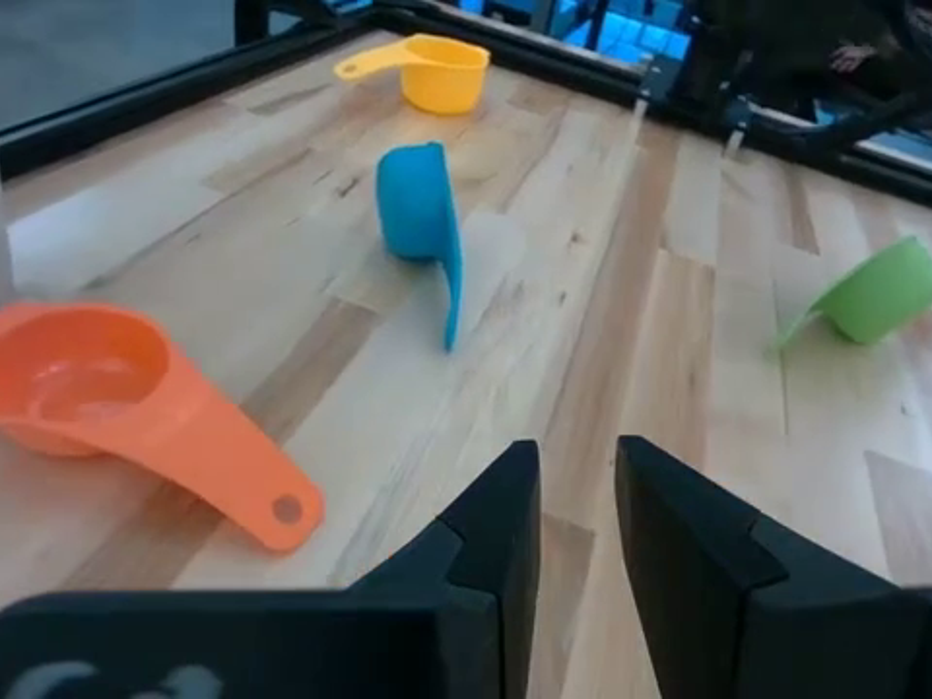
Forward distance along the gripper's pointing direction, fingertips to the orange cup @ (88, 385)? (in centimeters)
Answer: Approximately 12.8 cm.
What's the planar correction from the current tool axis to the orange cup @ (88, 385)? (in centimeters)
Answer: Left 17.9 cm, down 3.9 cm.
